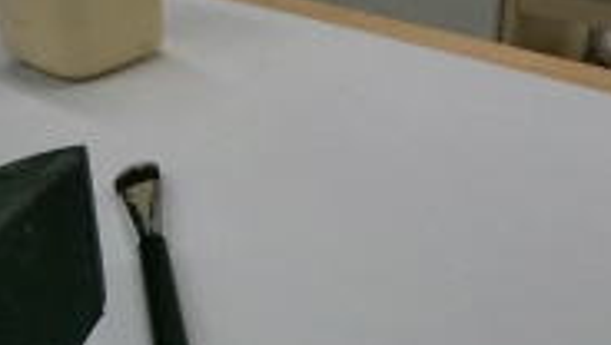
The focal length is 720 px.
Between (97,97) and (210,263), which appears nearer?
(210,263)

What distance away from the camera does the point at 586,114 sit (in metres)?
0.401

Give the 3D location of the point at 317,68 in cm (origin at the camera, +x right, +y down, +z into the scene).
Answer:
(0.9, -6.8, 46.6)

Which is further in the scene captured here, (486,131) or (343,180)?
(486,131)

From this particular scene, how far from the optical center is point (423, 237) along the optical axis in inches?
11.74

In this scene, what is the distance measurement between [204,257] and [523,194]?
145 mm

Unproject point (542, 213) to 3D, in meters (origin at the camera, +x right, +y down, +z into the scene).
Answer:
(0.105, 0.018, 0.310)

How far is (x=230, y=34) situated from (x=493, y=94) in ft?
0.653

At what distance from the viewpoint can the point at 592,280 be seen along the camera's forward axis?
0.270 metres

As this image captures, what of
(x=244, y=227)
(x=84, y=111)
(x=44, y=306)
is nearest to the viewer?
(x=44, y=306)

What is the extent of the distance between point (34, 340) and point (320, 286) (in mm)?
196

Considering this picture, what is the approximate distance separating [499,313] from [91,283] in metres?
0.193

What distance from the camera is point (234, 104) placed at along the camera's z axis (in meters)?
0.419

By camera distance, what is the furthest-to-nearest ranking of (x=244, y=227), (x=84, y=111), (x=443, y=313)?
(x=84, y=111) → (x=244, y=227) → (x=443, y=313)

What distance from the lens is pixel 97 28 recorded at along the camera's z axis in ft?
1.427

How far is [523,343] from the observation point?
0.795 feet

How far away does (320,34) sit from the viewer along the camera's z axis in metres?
0.522

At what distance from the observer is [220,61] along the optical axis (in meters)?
0.479

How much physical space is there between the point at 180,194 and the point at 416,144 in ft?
0.400

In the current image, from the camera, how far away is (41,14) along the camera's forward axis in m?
0.424

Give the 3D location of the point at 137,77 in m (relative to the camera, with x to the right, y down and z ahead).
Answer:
(-0.102, -0.059, 0.454)

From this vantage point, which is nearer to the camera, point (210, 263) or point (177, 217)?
point (210, 263)

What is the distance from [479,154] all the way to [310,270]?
126 mm
